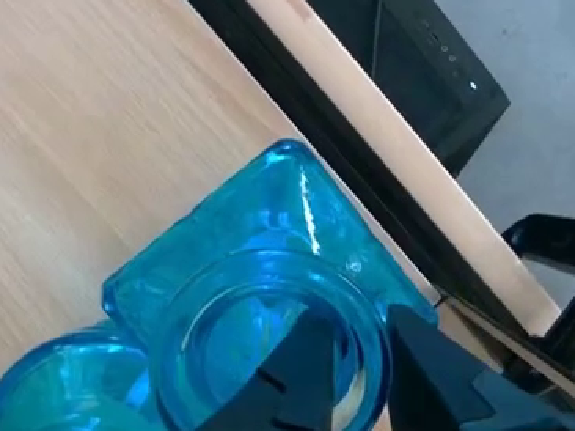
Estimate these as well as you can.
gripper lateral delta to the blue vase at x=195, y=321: 3 centimetres to the left
